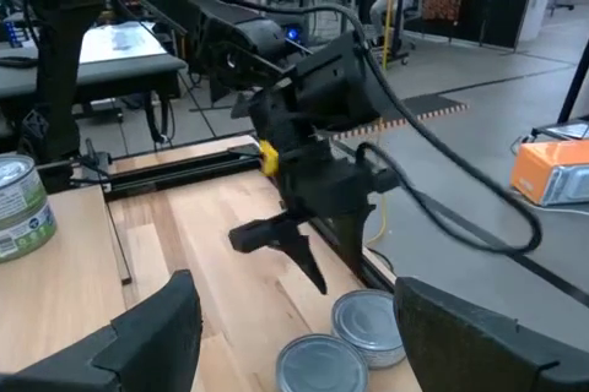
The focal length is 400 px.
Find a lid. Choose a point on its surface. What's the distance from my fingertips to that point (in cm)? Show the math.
Where the fingertips would meet: at (303, 292), depth ≈ 10.9 cm
Lid: at (320, 368), depth ≈ 37.5 cm
Ahead = object depth - fingertip depth = 37.5 - 10.9 = 26.6 cm
Right of the fingertips ≈ 4.3 cm
Down from the fingertips ≈ 11.7 cm
Straight-line distance = √(ahead² + right² + down²) = √(26.6² + 4.3² + 11.7²) = 29.4 cm
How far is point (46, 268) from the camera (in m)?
0.334
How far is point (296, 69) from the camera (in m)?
0.361
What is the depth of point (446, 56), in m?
5.223
